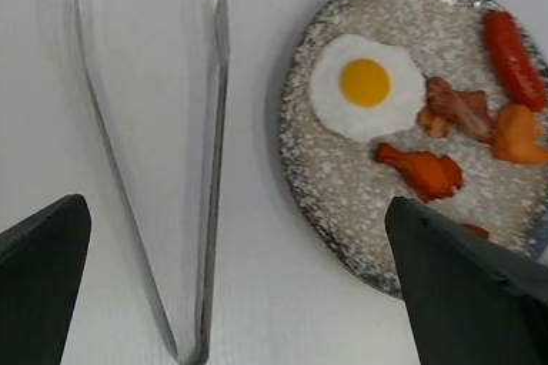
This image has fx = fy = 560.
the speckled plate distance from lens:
48.2 cm.
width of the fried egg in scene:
9.1 cm.
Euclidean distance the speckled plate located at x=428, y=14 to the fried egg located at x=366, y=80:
10.4 cm.
